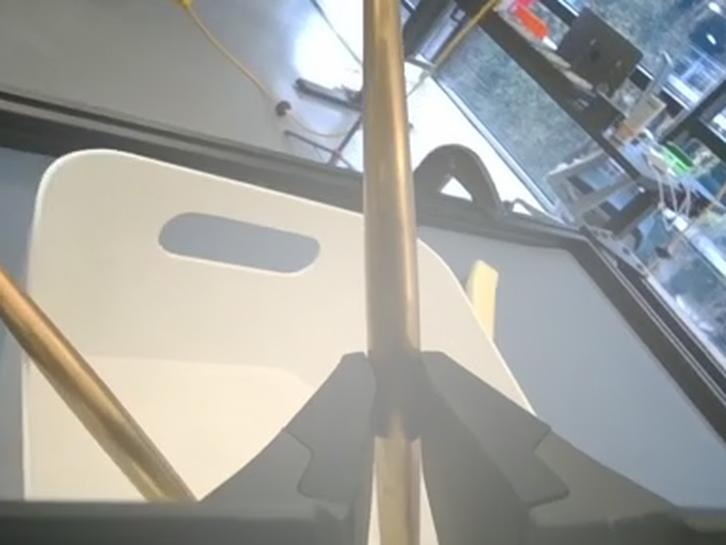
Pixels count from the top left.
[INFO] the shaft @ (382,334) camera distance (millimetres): 101
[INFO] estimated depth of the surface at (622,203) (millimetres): 2187
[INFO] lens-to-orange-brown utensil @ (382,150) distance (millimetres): 99
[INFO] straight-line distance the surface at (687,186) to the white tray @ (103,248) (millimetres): 2084
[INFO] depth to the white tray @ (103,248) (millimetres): 173
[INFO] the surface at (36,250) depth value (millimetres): 136
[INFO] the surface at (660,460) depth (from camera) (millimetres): 397
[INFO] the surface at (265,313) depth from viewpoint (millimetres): 220
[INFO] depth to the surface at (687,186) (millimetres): 1937
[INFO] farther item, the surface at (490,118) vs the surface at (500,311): surface at (490,118)
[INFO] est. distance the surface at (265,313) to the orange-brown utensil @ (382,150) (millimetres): 132
